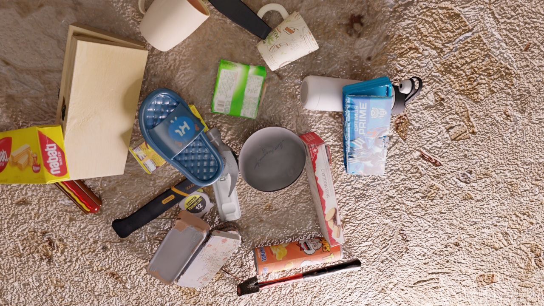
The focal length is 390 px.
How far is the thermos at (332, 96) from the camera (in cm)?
79.9
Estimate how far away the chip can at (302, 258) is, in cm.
95.5
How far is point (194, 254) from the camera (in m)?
0.833
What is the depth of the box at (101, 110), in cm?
69.9
